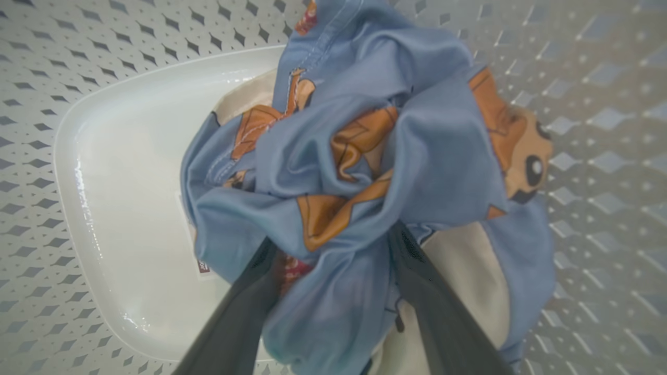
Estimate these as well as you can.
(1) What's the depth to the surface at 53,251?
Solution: 136 mm
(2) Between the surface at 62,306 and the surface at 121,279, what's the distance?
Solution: 36 mm
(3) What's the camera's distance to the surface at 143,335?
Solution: 157 mm
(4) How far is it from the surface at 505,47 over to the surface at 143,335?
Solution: 290 mm
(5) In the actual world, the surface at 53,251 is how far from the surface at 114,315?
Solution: 51 mm
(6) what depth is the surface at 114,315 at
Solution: 153 mm
